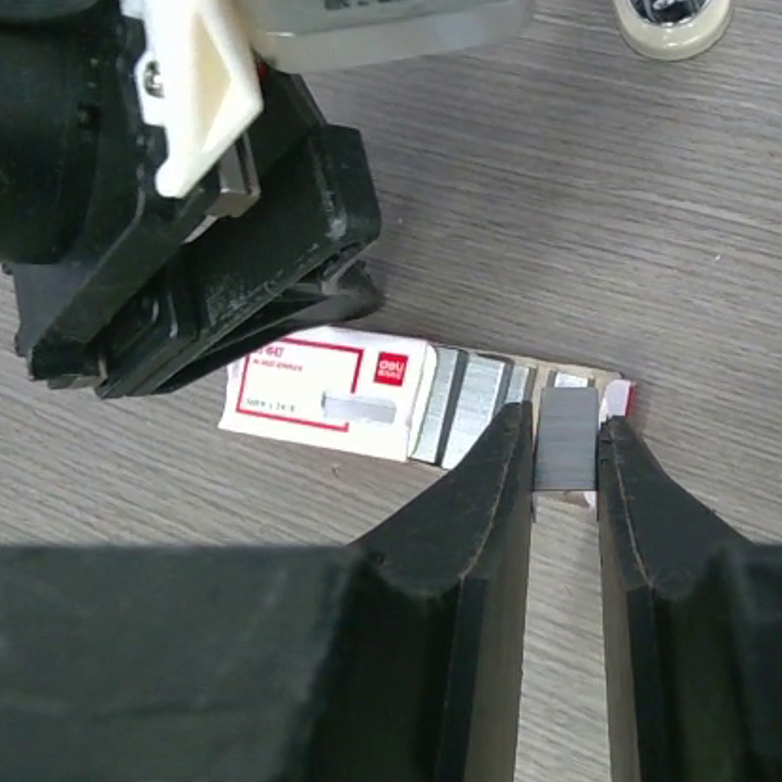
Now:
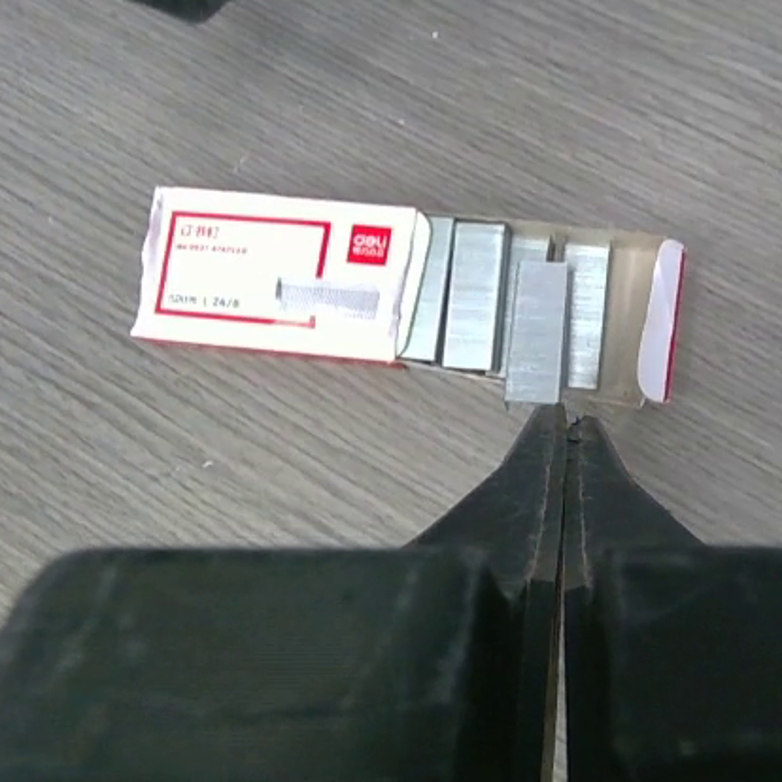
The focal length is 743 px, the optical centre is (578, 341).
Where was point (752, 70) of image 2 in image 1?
[650, 195]
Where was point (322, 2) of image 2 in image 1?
hidden
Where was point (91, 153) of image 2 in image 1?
hidden
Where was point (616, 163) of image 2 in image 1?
[557, 294]
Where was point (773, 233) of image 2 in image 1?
[690, 325]
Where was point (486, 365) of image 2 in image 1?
hidden
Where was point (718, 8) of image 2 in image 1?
[614, 150]
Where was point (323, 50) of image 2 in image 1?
hidden
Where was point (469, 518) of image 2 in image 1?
on the gripper
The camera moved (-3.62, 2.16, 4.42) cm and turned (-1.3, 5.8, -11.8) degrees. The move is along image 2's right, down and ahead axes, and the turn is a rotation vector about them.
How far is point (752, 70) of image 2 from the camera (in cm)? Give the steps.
In image 1: (650, 195)
Lens distortion: small
Corrected for the turn = (650, 195) rotated by (1.3, -5.8, 11.8) degrees = (605, 189)
Disparity in x = 605 − 752 = -147 px
Pixels from centre = 605 − 578 = 27 px
Depth = (focal length × move right − pixels from centre × move ahead) / disparity = (743 × (-3.62) − 27 × 4.42) / (-147) = (-2689.66 − 119.34) / (-147) = -2809 / (-147) = 19.1 cm
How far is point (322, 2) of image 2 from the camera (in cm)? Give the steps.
In image 1: hidden, so can't triangulate
Depth by eye ≈ 20.1 cm
